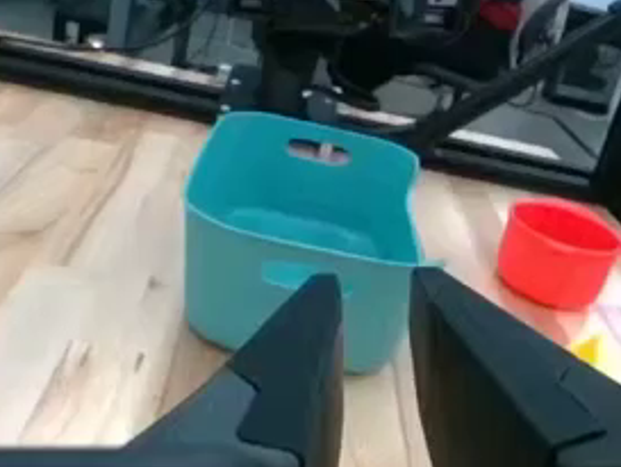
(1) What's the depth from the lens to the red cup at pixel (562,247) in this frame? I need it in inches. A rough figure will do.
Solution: around 20 inches
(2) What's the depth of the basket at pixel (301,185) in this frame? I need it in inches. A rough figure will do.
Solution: around 22 inches
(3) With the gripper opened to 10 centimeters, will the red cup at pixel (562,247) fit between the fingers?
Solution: yes
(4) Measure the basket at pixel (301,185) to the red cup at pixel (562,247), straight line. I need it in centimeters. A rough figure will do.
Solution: around 19 centimeters
